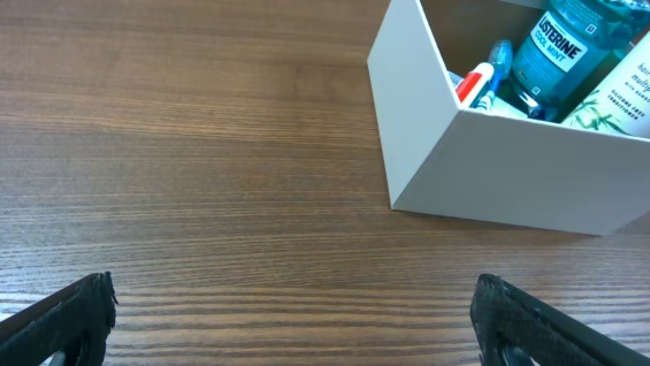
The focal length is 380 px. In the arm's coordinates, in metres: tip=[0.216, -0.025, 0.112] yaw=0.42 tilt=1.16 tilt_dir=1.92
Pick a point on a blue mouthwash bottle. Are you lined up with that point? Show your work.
Blue mouthwash bottle: at (597, 15)
Where the gripper would land if lowered vertically: below the picture
Gap right in the picture ~ 0.234 m
Gap up in the picture ~ 0.232 m
Picture right, in the arm's axes = (cos(yaw), sin(yaw)) = (cos(0.42), sin(0.42)) = (0.913, 0.408)
Picture up, in the arm's axes = (-sin(yaw), cos(yaw)) = (-0.408, 0.913)
Move = gap right * picture right + gap up * picture up = 0.234 * (0.913, 0.408) + 0.232 * (-0.408, 0.913) = (0.119, 0.307) m
New position = tip + move = (0.216, -0.025) + (0.119, 0.307) = (0.335, 0.282) m
Length of the move = sqrt(0.119**2 + 0.307**2) = 0.329 m
Lined up (within 0.02 m)? 0.329 >= 0.02, so no
